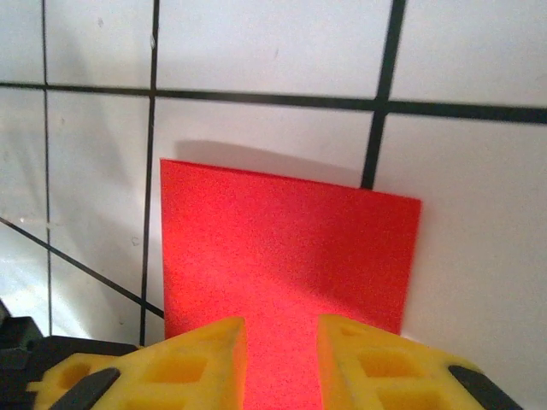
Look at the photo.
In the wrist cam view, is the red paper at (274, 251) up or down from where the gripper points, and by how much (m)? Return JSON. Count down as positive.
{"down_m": -0.007}
